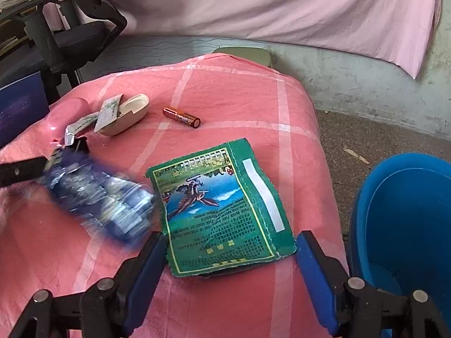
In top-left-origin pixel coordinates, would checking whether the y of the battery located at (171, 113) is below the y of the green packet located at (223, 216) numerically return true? yes
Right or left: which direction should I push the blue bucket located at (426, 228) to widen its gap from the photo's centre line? right
